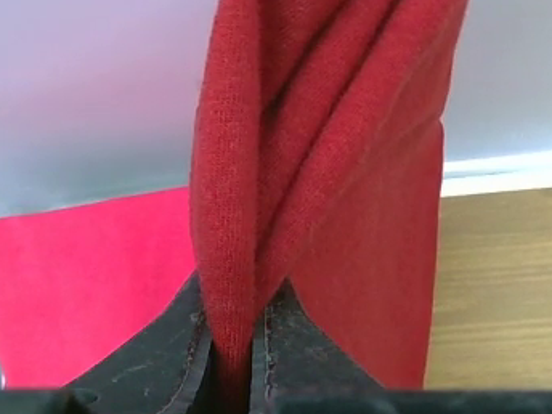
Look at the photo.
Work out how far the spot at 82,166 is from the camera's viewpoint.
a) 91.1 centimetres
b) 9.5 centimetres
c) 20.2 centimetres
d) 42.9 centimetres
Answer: d)
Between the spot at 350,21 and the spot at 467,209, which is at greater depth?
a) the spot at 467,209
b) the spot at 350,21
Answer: a)
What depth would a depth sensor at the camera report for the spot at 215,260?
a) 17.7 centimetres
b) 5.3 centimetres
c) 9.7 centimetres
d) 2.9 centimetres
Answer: c)
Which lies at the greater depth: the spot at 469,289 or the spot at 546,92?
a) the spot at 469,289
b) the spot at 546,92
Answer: a)
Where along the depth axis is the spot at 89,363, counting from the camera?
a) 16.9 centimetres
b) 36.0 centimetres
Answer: b)
